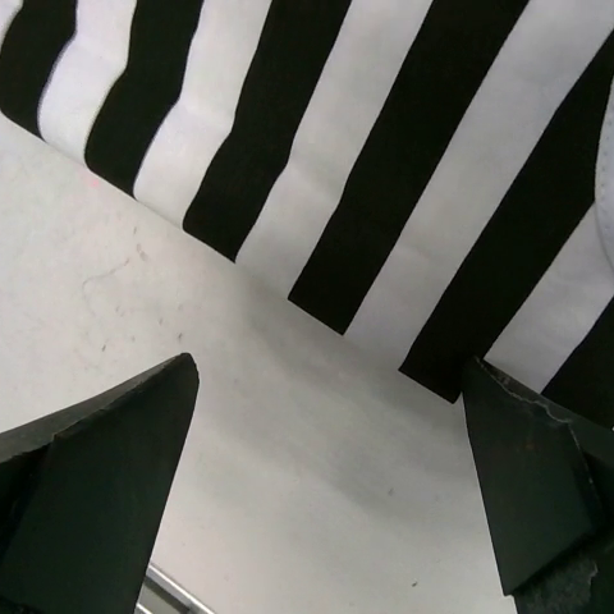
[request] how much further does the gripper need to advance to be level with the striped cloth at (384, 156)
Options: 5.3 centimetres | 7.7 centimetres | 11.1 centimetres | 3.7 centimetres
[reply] 3.7 centimetres
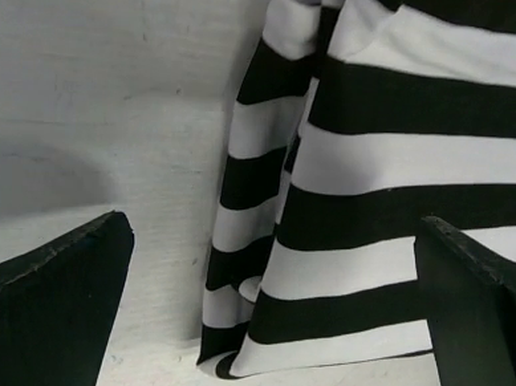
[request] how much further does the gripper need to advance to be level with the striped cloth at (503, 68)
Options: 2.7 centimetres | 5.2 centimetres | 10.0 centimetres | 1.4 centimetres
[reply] 5.2 centimetres
